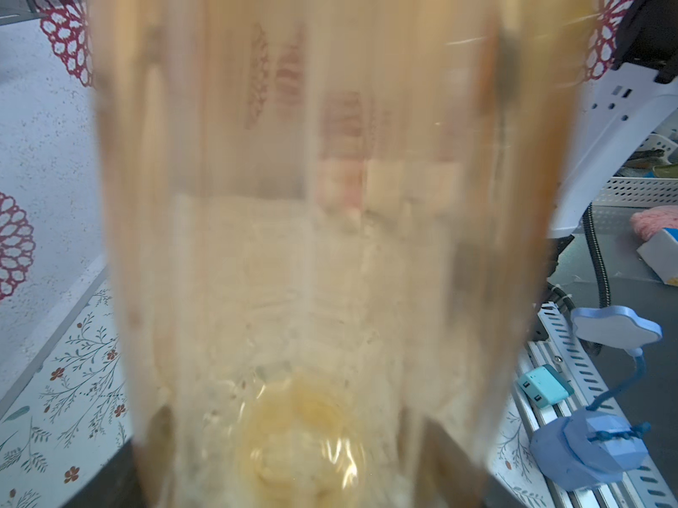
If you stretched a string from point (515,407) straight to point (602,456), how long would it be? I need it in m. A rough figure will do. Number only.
0.11
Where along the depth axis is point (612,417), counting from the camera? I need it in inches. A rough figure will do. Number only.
13
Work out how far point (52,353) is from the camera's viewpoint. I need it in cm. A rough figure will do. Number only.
38
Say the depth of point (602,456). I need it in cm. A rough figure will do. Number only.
31
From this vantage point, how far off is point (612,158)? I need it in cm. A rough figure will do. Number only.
37
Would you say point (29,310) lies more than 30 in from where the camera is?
no
